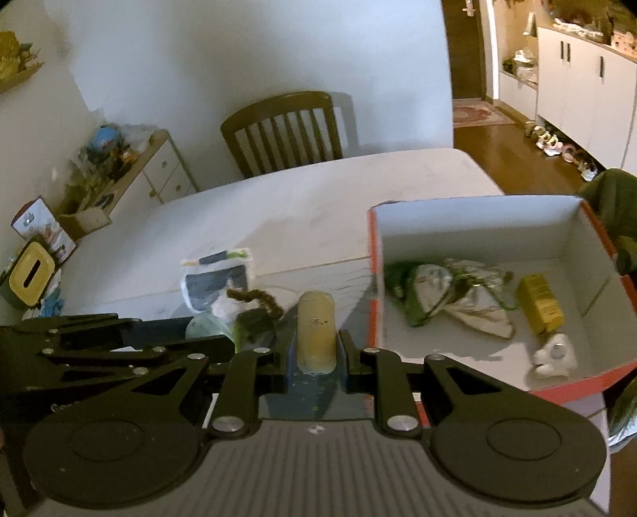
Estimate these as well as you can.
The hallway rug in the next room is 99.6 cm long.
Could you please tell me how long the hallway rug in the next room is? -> It is 99.6 cm long.
How far does the camera sit from the table at [318, 191]? I need it in cm. No need to be exact. Write numbers in words. -> fifty-six centimetres
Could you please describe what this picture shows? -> A black gripper is held over a pale table in a home, gripping a yellowish, rounded object, with a plastic bag of items nearby and an open white box with red edges holding a few things on the right.
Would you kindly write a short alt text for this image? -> A black gripper holds a yellowish object above a table beside an open box.
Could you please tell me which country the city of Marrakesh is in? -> Marrakesh is in Morocco.
